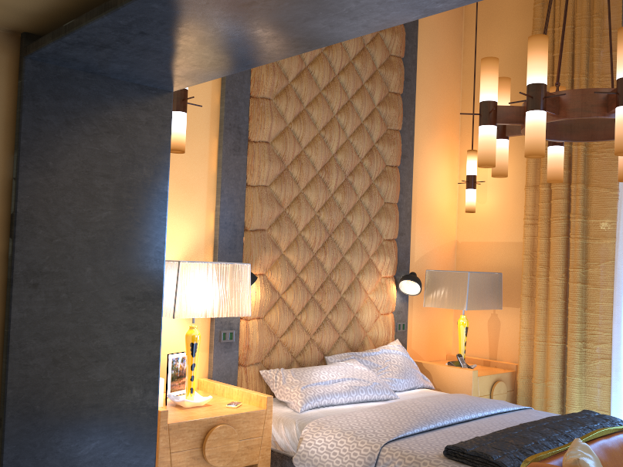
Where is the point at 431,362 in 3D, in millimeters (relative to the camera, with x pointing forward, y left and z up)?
(5830, -1032, -1105)

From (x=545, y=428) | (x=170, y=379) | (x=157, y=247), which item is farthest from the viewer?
(x=170, y=379)

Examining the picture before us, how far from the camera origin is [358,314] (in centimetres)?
517

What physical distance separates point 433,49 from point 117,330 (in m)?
4.25

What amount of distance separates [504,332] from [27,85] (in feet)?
14.5

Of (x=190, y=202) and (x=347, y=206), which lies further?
(x=347, y=206)

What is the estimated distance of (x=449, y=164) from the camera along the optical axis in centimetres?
607

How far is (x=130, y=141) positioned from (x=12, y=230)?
552 millimetres

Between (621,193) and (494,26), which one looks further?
(494,26)

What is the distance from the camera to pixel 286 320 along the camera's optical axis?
4.65 meters

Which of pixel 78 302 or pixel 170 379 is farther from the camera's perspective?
pixel 170 379

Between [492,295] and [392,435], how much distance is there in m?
2.18

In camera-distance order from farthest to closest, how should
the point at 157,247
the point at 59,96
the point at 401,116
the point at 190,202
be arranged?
the point at 401,116 → the point at 190,202 → the point at 157,247 → the point at 59,96

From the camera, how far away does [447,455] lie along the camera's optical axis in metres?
3.27

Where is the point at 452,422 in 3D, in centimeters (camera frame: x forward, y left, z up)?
(392, -82, -109)

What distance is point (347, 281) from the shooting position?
16.6ft

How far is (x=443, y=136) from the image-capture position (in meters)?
6.01

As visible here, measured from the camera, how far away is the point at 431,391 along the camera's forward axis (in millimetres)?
5039

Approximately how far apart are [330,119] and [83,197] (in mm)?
2757

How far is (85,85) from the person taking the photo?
252 centimetres

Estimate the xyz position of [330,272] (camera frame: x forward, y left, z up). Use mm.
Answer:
(4963, -135, -280)

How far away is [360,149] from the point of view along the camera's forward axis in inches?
204

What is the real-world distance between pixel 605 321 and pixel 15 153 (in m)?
4.17
